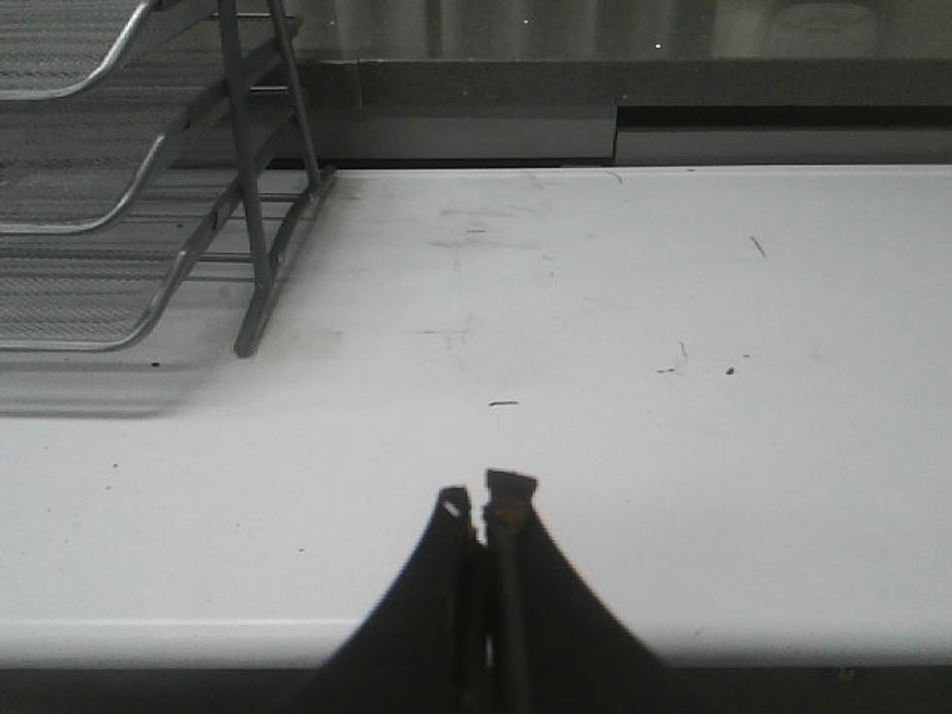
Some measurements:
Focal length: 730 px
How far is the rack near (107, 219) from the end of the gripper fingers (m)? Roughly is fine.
0.29
